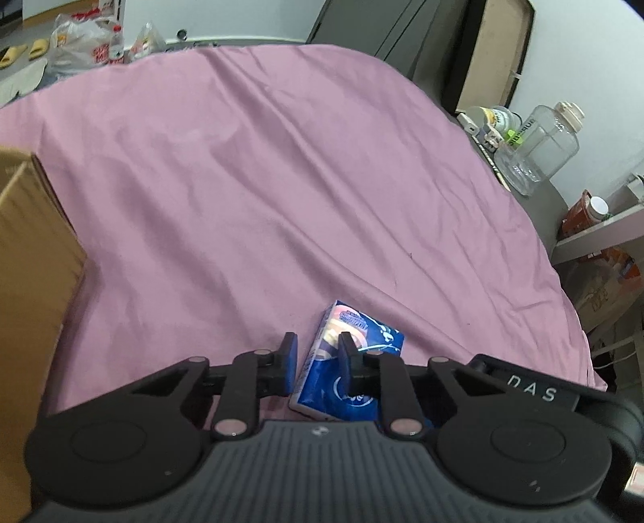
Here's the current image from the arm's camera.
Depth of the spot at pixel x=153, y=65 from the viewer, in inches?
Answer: 9.3
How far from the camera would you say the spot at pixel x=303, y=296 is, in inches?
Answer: 7.2
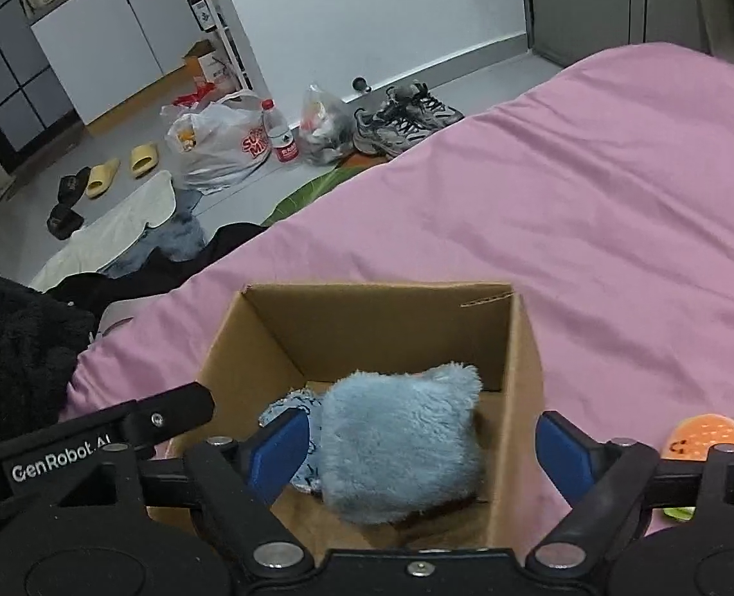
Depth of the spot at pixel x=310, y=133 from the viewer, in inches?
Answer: 47.6
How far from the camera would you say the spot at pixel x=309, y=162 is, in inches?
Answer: 50.3
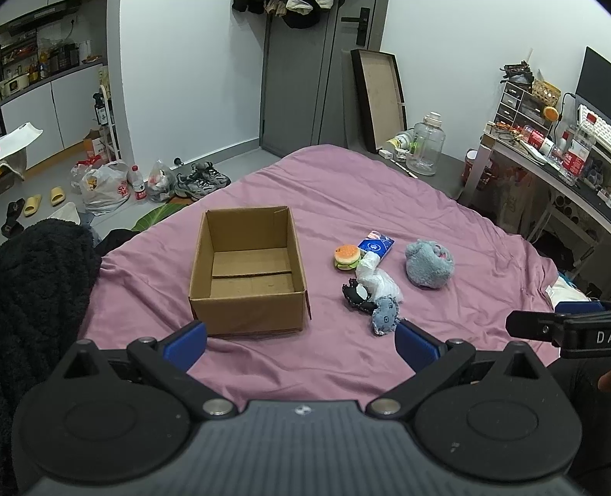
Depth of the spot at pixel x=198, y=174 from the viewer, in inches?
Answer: 52.9
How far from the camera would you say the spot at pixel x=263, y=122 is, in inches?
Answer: 70.8
